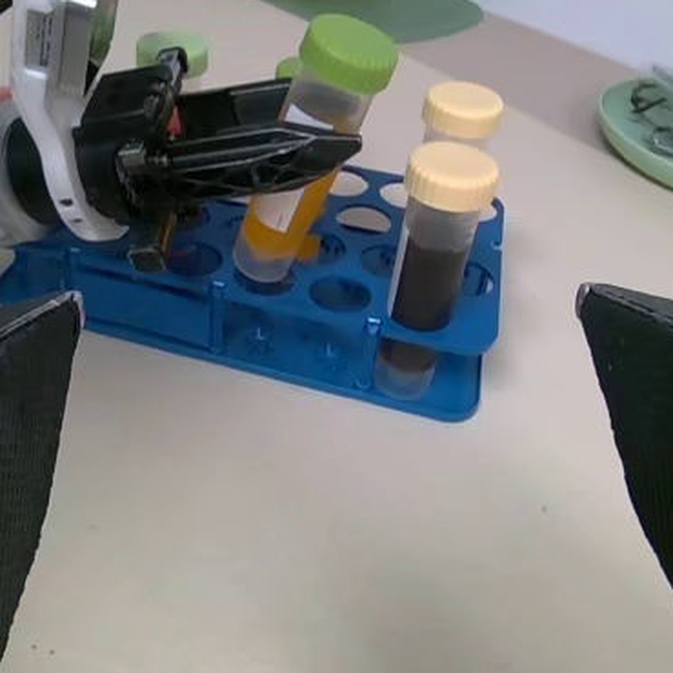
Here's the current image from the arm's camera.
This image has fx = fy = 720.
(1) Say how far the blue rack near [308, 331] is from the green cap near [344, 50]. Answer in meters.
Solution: 0.135 m
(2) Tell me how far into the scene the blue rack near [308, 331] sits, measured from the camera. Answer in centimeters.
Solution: 32.4 cm
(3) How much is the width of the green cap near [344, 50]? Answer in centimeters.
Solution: 3.2 cm
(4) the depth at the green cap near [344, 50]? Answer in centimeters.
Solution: 23.4 cm
